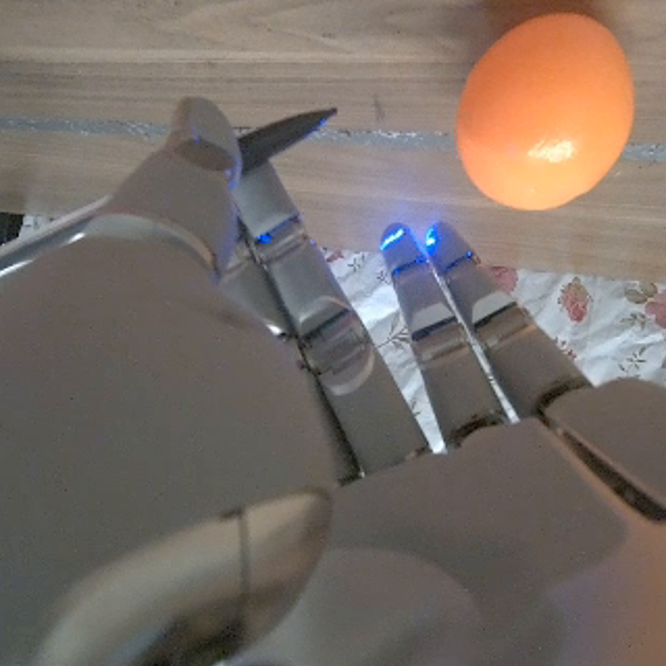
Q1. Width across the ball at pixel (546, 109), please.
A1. About 7 cm.

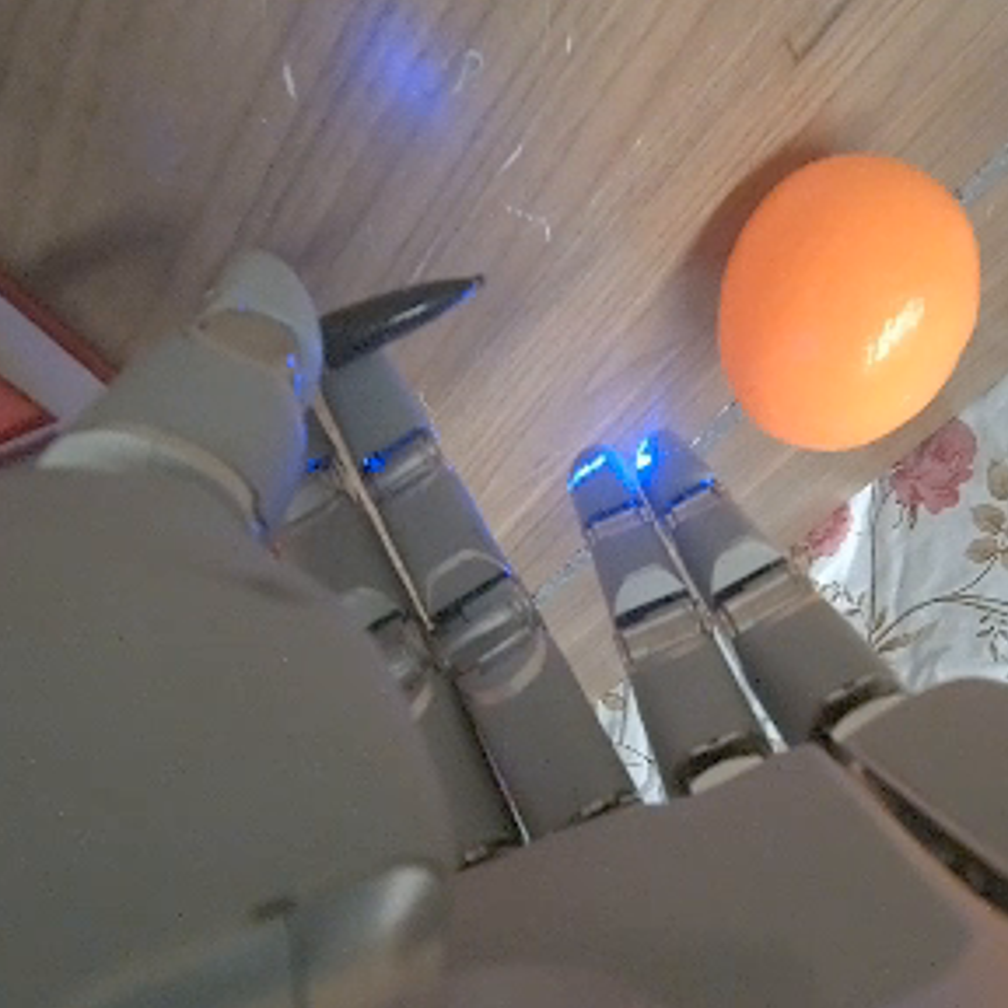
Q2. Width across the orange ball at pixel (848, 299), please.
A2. About 7 cm.

